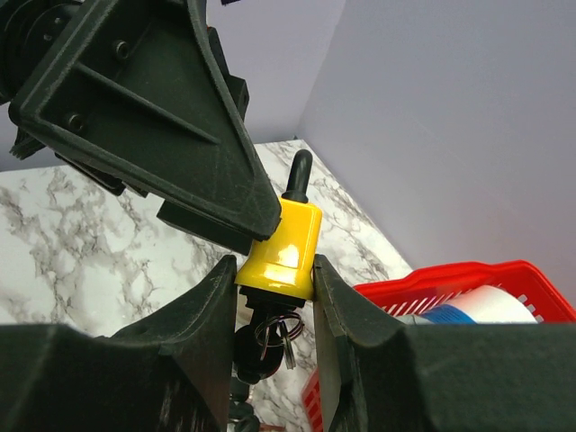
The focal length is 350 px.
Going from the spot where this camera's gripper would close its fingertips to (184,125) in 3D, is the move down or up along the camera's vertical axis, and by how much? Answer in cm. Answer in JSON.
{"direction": "up", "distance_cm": 5.0}

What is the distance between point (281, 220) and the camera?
0.125 meters

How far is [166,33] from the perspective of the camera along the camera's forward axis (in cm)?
12.7

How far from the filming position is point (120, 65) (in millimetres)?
123

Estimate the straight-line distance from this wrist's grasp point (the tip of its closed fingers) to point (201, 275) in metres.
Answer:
0.456

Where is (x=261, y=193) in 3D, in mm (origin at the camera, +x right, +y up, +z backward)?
(-9, 8, -116)

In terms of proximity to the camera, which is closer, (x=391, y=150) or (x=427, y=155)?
(x=427, y=155)

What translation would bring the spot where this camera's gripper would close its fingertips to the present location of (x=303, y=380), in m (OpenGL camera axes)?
(0.026, -0.218, -0.367)

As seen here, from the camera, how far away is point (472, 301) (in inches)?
16.14

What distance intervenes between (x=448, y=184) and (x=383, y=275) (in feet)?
0.708

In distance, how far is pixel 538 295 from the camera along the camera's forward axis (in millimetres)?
459

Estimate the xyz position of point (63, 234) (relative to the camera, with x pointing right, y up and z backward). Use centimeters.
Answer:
(-35.5, -2.6, -54.7)

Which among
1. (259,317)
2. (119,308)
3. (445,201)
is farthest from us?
(445,201)

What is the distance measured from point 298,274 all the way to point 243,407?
406 millimetres

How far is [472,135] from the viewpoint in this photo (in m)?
0.600

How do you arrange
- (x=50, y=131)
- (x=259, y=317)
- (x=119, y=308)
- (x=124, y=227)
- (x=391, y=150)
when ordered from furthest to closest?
(x=391, y=150), (x=124, y=227), (x=119, y=308), (x=259, y=317), (x=50, y=131)

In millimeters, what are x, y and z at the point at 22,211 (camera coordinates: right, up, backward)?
(-423, 11, -550)

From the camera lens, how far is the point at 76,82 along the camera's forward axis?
0.360 ft

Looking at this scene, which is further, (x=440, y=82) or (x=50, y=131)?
(x=440, y=82)

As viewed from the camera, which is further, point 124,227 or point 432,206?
point 432,206

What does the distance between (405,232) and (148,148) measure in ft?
2.318

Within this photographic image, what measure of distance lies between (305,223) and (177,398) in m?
0.073

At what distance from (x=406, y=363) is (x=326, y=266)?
8.9 centimetres

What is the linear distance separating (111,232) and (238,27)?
1.438 ft

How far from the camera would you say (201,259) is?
0.598m

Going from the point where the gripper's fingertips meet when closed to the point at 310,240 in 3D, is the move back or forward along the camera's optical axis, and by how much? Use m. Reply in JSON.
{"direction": "back", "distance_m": 0.025}

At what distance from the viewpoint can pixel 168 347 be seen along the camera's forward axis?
2.40 inches
